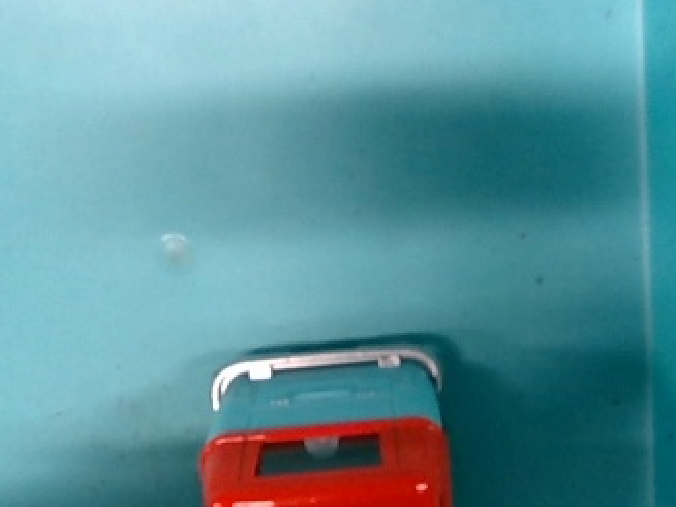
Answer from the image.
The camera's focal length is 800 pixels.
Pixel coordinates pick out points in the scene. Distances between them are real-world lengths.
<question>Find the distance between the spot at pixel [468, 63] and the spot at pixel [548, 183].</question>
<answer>1.3 in</answer>
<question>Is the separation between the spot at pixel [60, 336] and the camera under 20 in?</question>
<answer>Yes</answer>
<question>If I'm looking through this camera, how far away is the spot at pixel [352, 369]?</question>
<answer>7.4 in</answer>
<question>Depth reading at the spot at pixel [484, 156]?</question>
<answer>7.2 in</answer>
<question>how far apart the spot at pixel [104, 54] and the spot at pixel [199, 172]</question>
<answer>1.3 in</answer>
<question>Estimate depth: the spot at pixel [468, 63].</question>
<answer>7.0 in</answer>
